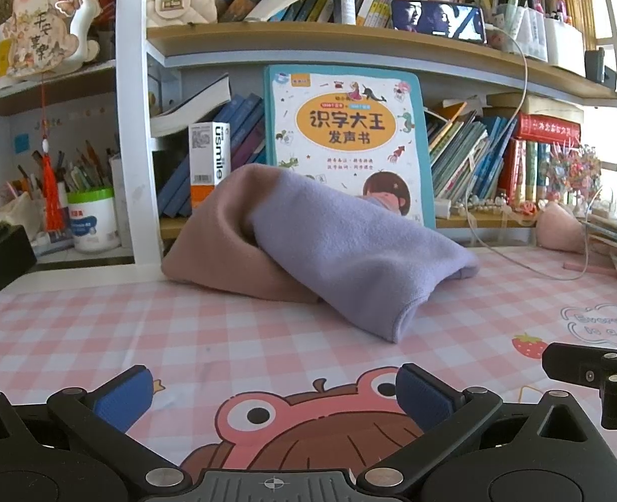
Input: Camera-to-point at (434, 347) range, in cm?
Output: 28.4
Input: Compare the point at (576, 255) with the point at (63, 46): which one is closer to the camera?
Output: point at (63, 46)
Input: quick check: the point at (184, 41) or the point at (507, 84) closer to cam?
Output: point at (184, 41)
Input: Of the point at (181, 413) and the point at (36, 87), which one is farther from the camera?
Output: point at (36, 87)
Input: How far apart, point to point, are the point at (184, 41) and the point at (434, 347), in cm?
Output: 51.1
